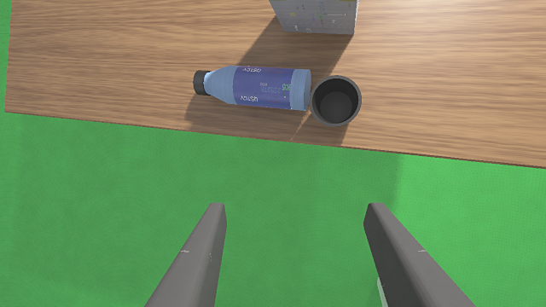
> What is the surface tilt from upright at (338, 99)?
Around 90 deg
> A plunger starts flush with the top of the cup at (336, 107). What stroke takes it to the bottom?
Around 39 millimeters
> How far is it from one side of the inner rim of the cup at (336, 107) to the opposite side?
Around 45 millimeters
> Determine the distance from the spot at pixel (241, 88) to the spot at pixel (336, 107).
Around 110 millimeters
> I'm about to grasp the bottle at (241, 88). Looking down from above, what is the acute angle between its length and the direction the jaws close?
Around 7 deg
